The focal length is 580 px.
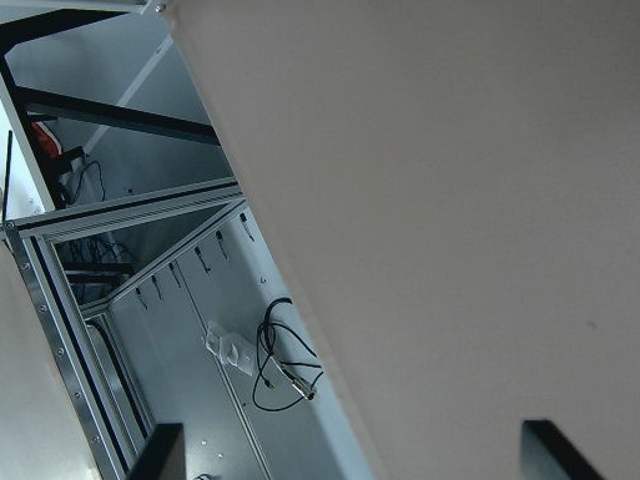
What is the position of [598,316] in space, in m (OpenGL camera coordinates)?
(0.175, -0.048, -0.370)

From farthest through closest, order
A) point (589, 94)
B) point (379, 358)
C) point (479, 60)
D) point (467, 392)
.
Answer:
1. point (379, 358)
2. point (467, 392)
3. point (479, 60)
4. point (589, 94)

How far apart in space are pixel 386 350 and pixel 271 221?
166 millimetres

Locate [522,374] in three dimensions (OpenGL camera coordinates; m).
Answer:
(0.140, -0.093, -0.409)

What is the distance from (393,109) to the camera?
45.0 centimetres

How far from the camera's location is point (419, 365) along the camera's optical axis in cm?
46.4

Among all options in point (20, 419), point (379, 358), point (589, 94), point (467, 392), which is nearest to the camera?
point (589, 94)

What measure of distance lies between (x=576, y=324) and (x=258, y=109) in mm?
333

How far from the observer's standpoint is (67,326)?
928mm

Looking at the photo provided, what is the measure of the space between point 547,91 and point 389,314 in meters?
0.208

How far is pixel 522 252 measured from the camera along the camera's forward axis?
39.7cm

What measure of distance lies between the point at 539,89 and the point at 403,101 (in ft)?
0.339

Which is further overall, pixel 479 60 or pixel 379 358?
pixel 379 358

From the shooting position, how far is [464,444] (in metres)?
0.447

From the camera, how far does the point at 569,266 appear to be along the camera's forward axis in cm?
37.8

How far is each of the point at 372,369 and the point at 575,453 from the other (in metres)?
0.380

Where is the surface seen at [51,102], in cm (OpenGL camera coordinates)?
(-55.9, 28.6, -118.8)

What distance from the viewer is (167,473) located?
4.83 inches

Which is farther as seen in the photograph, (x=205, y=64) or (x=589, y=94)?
(x=205, y=64)

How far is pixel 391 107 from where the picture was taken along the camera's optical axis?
450 mm

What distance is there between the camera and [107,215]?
3.502ft

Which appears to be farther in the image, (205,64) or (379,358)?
(205,64)

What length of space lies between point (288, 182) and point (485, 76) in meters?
0.206
